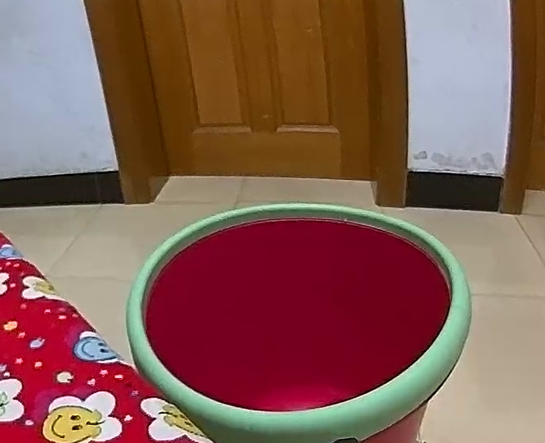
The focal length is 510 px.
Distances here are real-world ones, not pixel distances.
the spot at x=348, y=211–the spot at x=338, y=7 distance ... 55.1 inches
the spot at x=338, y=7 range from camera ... 64.6 inches
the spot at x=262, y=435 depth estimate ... 10.3 inches
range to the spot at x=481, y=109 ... 60.6 inches
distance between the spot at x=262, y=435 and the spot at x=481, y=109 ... 60.1 inches
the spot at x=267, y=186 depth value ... 73.4 inches
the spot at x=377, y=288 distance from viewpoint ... 17.9 inches
